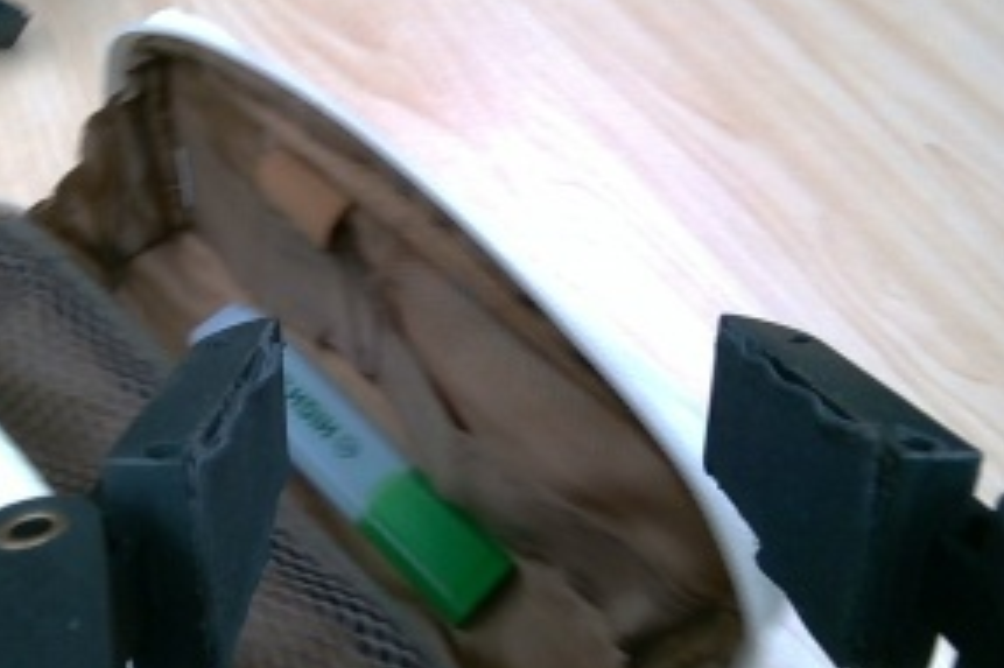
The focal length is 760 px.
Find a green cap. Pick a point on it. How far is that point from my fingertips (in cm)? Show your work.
Where the fingertips would meet: at (492, 358), depth ≈ 11.2 cm
Green cap: at (393, 501), depth ≈ 21.6 cm
Forward = object depth − fingertip depth = 21.6 − 11.2 = 10.4 cm
Right of the fingertips ≈ -2.0 cm
Down from the fingertips ≈ 4.7 cm
Distance = √(forward² + right² + down²) = √(10.4² + (-2.0)² + 4.7²) = 11.6 cm
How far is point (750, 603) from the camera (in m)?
0.137
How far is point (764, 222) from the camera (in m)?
0.279
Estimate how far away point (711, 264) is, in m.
0.270
